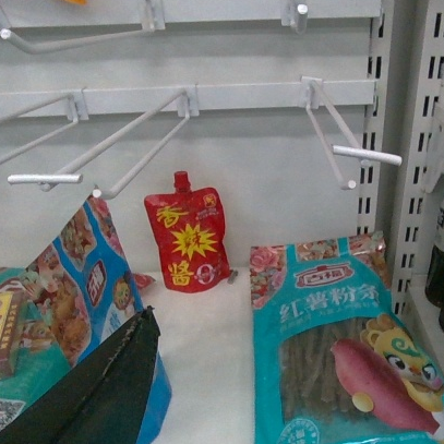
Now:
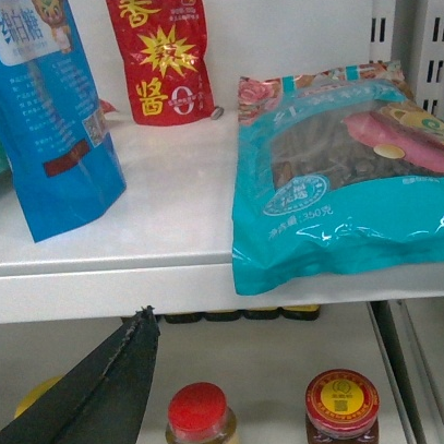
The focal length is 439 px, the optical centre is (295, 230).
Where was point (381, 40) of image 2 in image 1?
[367, 212]
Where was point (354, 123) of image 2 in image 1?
[339, 356]
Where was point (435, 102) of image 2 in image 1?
[412, 255]
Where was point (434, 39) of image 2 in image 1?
[410, 212]
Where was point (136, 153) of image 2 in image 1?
[173, 337]
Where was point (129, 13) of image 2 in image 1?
[164, 217]
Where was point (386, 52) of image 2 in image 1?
[371, 221]
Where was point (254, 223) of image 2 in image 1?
out of view
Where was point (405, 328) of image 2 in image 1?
hidden
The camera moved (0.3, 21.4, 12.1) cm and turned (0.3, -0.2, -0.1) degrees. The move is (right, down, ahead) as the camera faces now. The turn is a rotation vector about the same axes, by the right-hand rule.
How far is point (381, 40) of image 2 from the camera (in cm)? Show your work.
Same point in image 1: (367, 212)
Lens distortion: small
Without the rotation = (367, 212) rotated by (-0.3, 0.2, 0.1) degrees = (369, 214)
Shift in y = 214 - 40 = 174 px
Pixels from centre = 214 - 230 = -16 px
Depth = (focal length · move down - pixels from centre · move ahead) / shift = (439 · 21.4 - (-16) · 12.1) / 174 = (9394.6 - (-193.6)) / 174 = 9588.2 / 174 = 55.1 cm
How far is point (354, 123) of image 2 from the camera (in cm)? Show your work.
Same point in image 1: (339, 356)
Lens distortion: small
Without the rotation = (339, 356) rotated by (-0.3, 0.2, 0.1) degrees = (340, 359)
Shift in y = 359 - 123 = 236 px
Pixels from centre = 359 - 230 = 129 px
Depth = (focal length · move down - pixels from centre · move ahead) / shift = (439 · 21.4 - 129 · 12.1) / 236 = (9394.6 - 1560.9) / 236 = 7833.7 / 236 = 33.2 cm
